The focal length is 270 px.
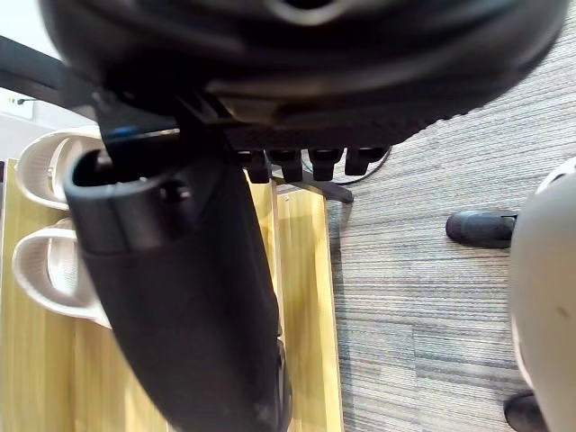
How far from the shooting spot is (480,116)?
19.84 inches

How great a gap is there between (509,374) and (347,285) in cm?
31.2

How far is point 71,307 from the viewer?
24.8cm

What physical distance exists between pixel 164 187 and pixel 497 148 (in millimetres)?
598

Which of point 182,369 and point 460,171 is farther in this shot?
point 460,171

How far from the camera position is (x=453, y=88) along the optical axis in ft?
0.15

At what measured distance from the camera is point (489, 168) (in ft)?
1.61

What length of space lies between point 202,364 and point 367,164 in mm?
85

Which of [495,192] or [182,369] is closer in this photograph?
[182,369]

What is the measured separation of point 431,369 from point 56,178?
64.0 centimetres

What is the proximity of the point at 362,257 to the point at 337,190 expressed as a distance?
6.33 inches

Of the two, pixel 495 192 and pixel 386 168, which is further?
pixel 386 168

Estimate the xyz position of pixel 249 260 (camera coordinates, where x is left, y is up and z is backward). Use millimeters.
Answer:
(10, -9, -60)

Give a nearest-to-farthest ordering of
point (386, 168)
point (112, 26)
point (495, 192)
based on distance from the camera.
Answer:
1. point (112, 26)
2. point (495, 192)
3. point (386, 168)

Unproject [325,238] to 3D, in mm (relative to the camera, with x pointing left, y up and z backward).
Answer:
(-62, -40, -557)

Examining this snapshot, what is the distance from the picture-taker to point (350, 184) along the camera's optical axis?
0.63 metres

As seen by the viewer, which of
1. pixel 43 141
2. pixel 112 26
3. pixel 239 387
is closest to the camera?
pixel 112 26

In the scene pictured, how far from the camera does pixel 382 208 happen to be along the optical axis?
1.914 ft

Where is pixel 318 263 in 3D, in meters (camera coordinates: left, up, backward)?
(-0.046, -0.090, -0.549)

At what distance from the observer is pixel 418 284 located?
53.5cm

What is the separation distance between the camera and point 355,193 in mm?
619

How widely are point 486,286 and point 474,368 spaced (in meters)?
0.15

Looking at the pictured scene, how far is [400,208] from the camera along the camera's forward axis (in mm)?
564
